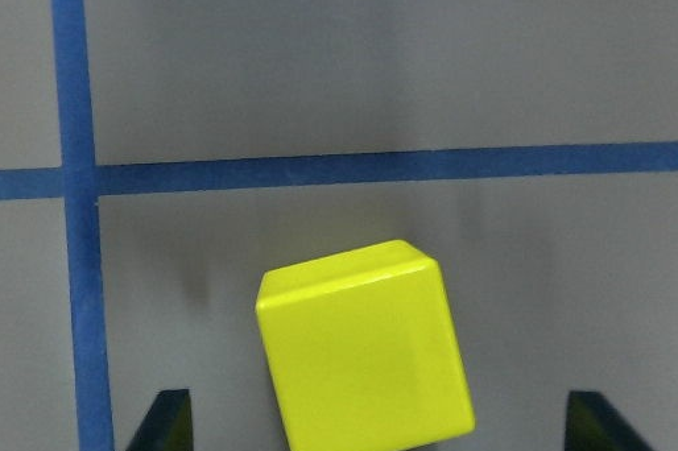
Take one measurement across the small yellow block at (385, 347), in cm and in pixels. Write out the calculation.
Physical span ≈ 4.4 cm
Edge pixels: (271, 376), (453, 331)
Span in pixels = √((453 − 271)² + (376 − 331)²) = 187 px
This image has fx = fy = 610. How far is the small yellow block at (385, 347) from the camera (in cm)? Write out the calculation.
Distance from the camera = focal length × physical span / span in pixels = 610 × 4.4 / 187 = 14.4 cm
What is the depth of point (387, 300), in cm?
14.2
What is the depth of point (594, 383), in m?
0.20
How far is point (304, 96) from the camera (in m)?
0.19
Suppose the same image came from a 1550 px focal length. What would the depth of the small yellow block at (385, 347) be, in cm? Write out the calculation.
Distance from the camera = focal length × physical span / span in pixels = 1550 × 4.4 / 187 = 36.5 cm
